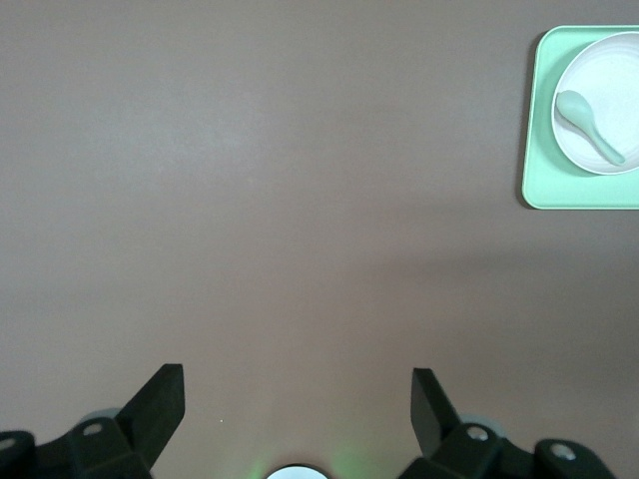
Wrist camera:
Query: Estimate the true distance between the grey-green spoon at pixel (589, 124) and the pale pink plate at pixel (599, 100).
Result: 4.1 cm
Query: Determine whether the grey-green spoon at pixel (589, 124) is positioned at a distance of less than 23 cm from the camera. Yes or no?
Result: No
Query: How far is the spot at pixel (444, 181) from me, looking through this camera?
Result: 61.0 cm
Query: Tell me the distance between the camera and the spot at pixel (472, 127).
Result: 59.4 cm
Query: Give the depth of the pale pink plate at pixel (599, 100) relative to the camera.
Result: 57.5 cm
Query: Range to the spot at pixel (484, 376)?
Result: 67.6 cm
